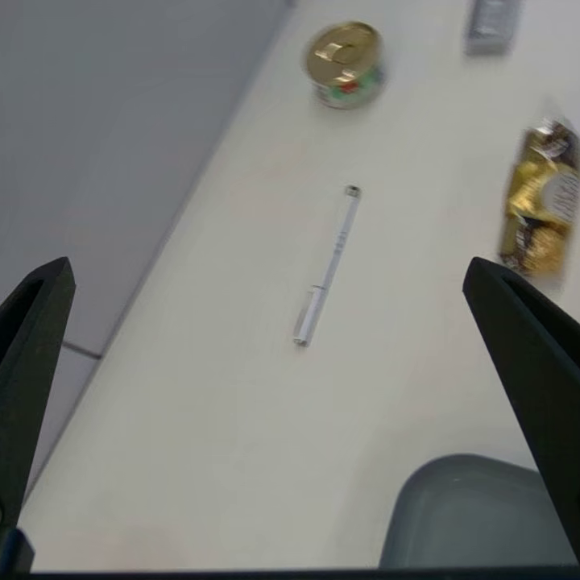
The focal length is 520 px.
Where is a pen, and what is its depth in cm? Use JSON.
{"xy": [329, 268], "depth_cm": 41.6}
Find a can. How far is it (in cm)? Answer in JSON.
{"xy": [345, 64], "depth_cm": 43.9}
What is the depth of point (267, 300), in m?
0.428
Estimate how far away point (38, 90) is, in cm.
33.9
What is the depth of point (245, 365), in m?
0.415
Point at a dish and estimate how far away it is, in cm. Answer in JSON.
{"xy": [468, 515], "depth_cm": 31.5}
